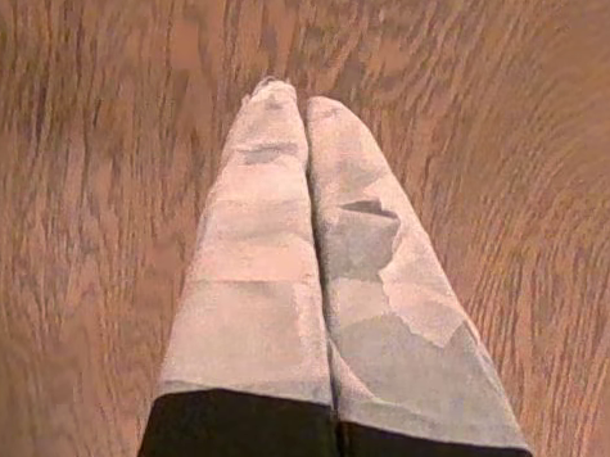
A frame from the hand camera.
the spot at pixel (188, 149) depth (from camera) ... 59 cm
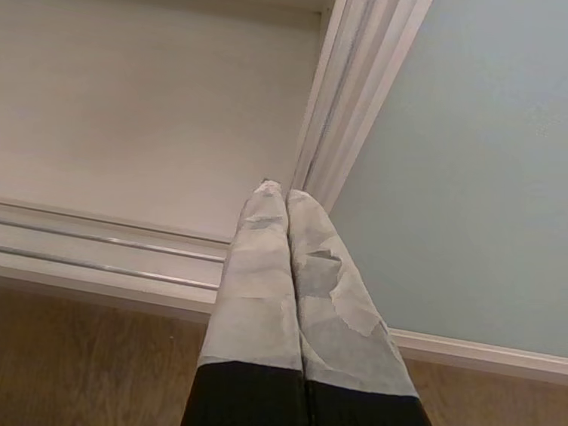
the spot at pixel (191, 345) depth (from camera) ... 69 cm
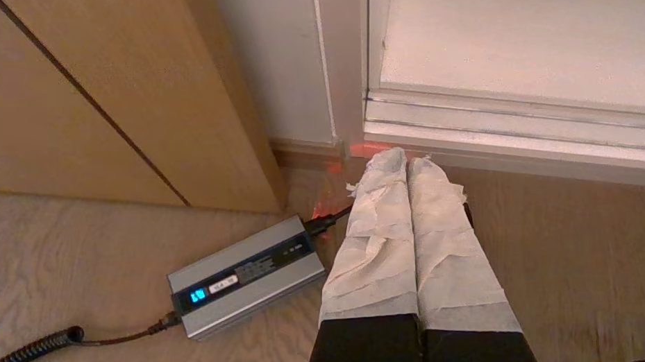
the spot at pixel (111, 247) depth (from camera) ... 79 cm
